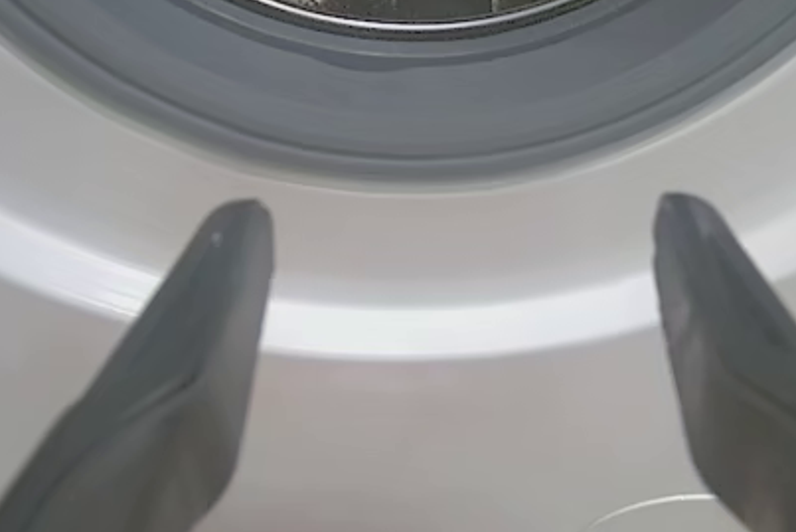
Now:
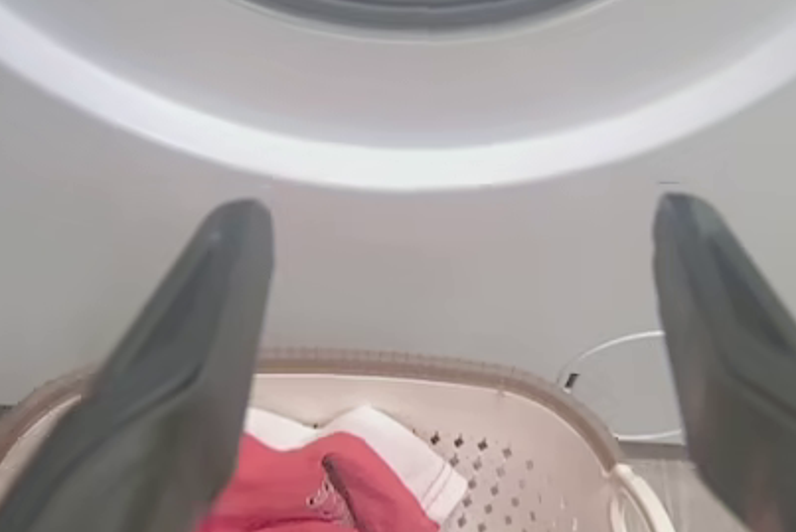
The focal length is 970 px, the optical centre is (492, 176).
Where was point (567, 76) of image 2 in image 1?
[589, 229]
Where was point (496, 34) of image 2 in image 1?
[506, 184]
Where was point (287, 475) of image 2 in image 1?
out of view
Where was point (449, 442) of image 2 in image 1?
out of view
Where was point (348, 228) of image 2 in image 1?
[330, 397]
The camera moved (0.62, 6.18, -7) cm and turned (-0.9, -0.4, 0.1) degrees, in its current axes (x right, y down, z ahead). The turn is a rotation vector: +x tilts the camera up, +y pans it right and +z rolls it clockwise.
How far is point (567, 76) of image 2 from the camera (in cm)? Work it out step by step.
Same point in image 1: (589, 229)
Lens distortion: small
With the camera's turn undone = (589, 229) rotated by (0.9, 0.4, -0.1) degrees = (596, 214)
Shift in y = 214 - 76 = 138 px
Pixels from centre = 214 - 176 = 38 px
Depth = (focal length · move down - pixels from centre · move ahead) / shift = (970 · 6.18 - 38 · (-7)) / 138 = (5994.6 - (-266)) / 138 = 6260.6 / 138 = 45.4 cm
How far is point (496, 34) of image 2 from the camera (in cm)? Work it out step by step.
Same point in image 1: (506, 184)
Lens distortion: small
With the camera's turn undone = (506, 184) rotated by (0.9, 0.4, -0.1) degrees = (513, 169)
Shift in y = 169 - 34 = 135 px
Pixels from centre = 169 - 176 = -7 px
Depth = (focal length · move down - pixels from centre · move ahead) / shift = (970 · 6.18 - (-7) · (-7)) / 135 = (5994.6 - 49) / 135 = 5945.6 / 135 = 44.0 cm
